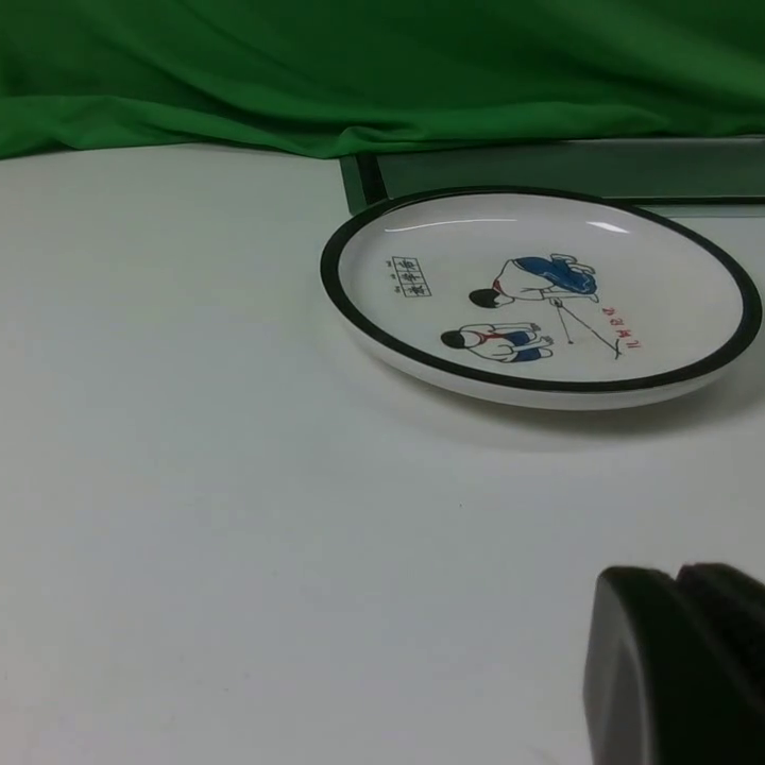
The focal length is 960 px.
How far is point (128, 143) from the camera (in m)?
0.617
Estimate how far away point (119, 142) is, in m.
0.614
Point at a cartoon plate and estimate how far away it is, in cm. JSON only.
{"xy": [544, 299], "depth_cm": 44.9}
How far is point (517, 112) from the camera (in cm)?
61.1
